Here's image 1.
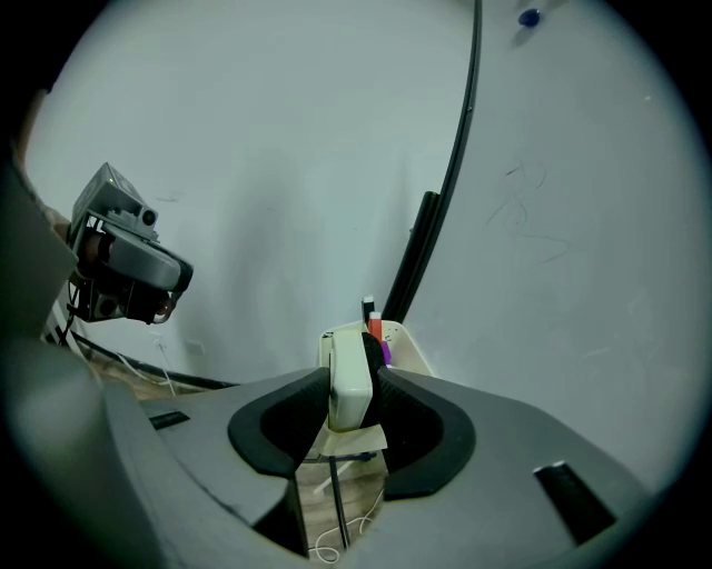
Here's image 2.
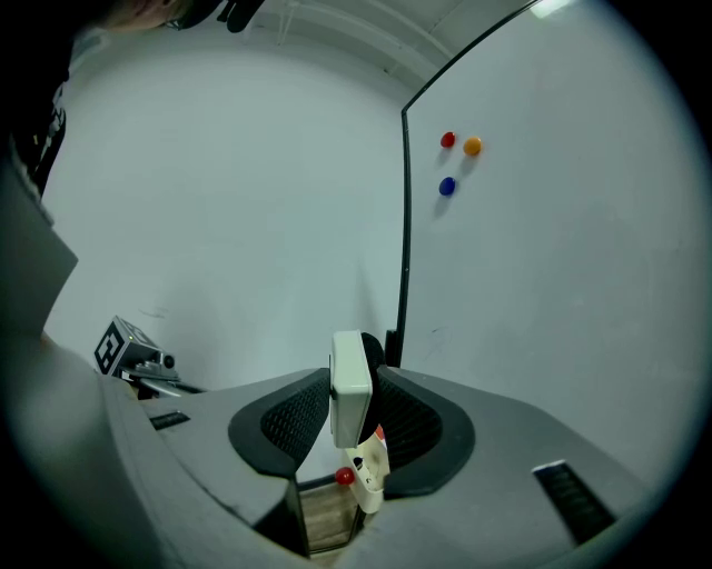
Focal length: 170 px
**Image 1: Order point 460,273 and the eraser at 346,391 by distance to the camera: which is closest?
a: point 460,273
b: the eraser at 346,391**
b

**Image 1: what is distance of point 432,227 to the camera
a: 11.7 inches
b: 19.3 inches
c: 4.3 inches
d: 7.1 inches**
d

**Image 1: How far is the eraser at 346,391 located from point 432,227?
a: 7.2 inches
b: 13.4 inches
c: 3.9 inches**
a

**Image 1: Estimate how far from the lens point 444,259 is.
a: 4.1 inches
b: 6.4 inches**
b

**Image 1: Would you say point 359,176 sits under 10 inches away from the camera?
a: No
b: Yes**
a

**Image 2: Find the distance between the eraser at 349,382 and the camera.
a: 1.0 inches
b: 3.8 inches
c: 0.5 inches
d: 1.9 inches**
b

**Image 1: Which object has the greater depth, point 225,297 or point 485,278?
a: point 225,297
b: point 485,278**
a

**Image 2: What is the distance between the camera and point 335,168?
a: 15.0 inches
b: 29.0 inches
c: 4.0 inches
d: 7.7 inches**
b

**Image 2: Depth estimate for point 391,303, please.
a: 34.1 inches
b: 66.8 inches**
a

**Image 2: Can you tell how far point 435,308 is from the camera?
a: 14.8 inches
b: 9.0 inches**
b

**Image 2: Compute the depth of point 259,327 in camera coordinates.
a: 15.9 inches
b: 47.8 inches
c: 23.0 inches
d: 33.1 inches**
c

